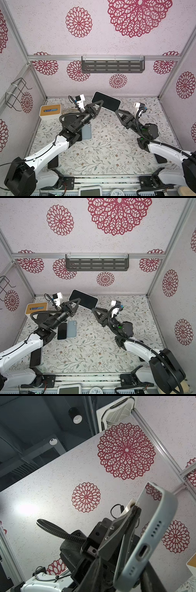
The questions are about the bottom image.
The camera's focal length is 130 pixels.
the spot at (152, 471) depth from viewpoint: 0.765 m
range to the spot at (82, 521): 0.759 m
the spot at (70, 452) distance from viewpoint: 0.858 m
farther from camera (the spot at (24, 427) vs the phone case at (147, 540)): The spot at (24, 427)
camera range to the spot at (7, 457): 2.701 m
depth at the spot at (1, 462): 2.737 m
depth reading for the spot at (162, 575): 0.645 m
